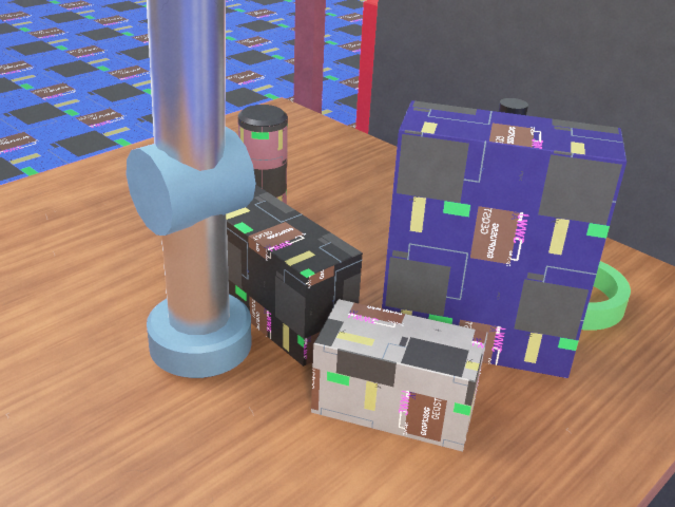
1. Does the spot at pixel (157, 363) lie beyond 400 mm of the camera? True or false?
True
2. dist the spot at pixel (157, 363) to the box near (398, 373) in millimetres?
219
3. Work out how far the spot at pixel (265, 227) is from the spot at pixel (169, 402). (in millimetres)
174
